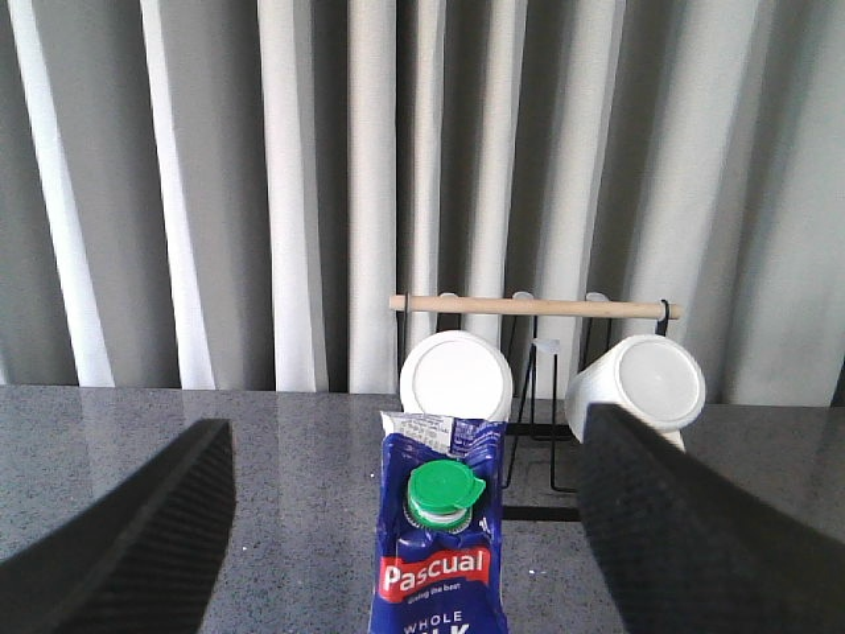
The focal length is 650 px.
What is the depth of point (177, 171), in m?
0.623
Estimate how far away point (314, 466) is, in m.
0.614
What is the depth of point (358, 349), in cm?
70.8
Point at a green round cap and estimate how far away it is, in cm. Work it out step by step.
Pixel: (444, 488)
Opposite edges: (410, 504), (472, 473)
Size in pixels = sqrt((472 - 410)^2 + (504 - 473)^2) = 69 px
Real size ≈ 3.1 cm
Distance = focal length * real size / size in pixels = 650 * 3.1 / 69 = 29.2 cm
